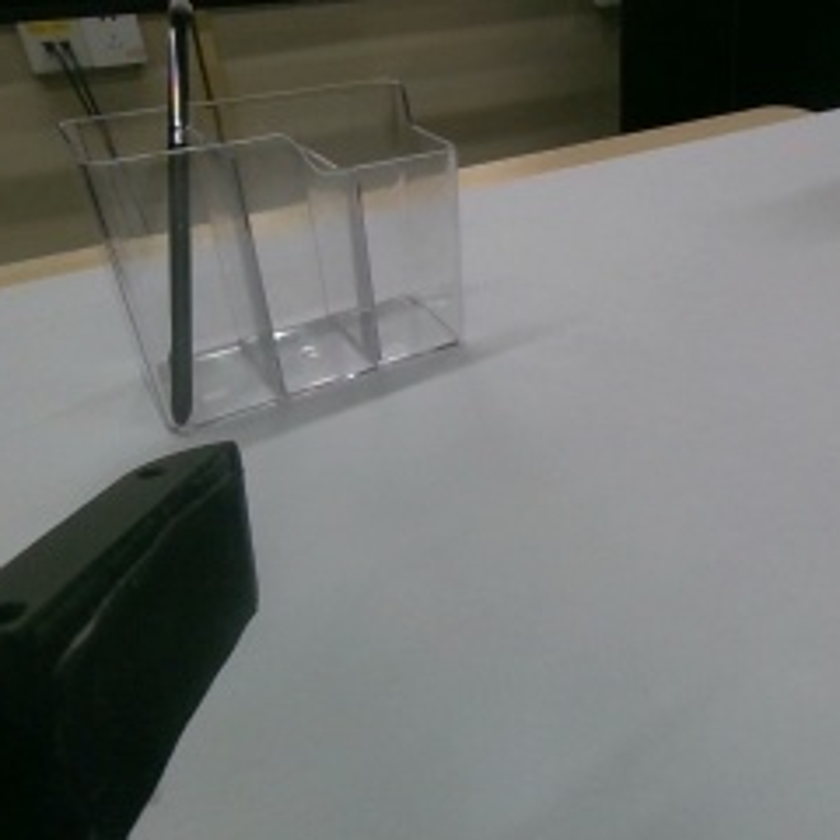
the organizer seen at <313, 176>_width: 12.5 cm
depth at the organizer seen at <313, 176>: 26.2 cm
